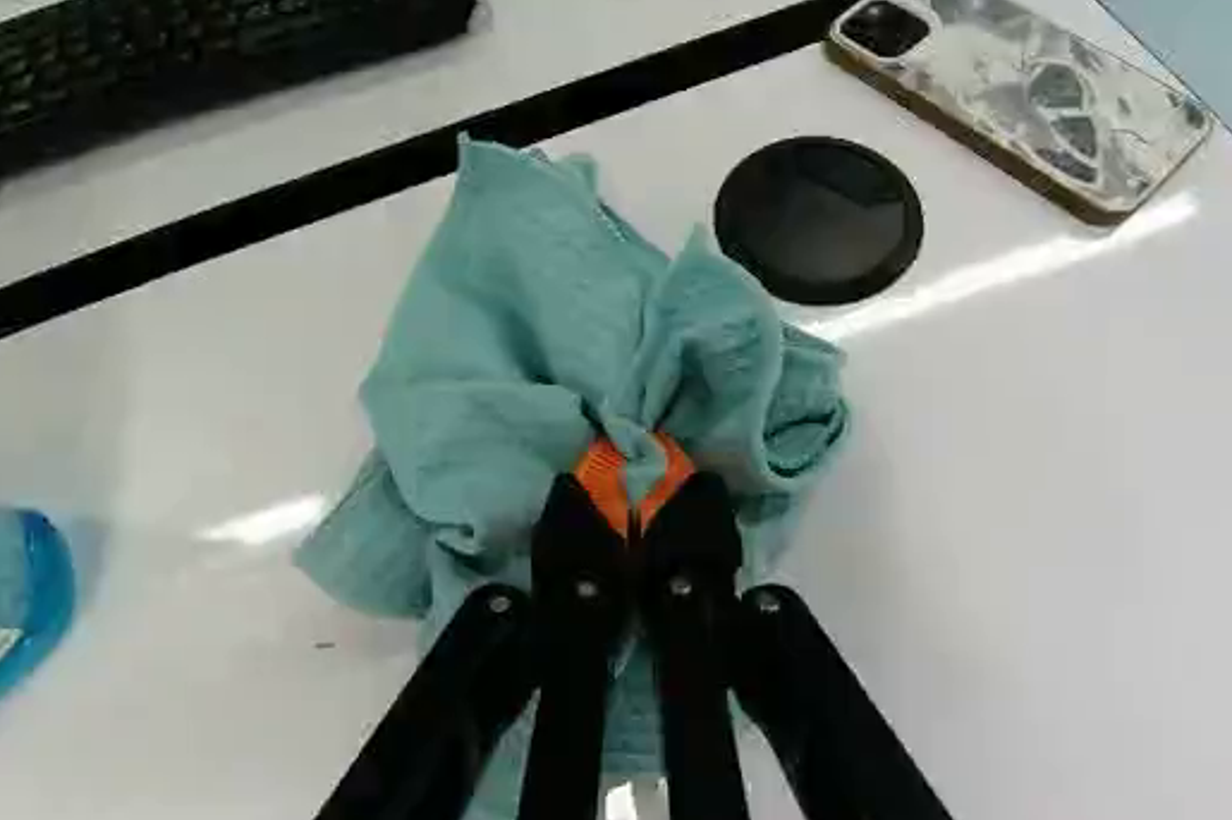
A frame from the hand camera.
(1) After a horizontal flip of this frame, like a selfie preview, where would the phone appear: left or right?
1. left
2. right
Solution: 1. left
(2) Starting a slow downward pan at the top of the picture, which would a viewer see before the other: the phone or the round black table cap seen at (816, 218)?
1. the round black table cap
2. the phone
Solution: 2. the phone
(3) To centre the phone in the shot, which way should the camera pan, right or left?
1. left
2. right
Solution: 2. right
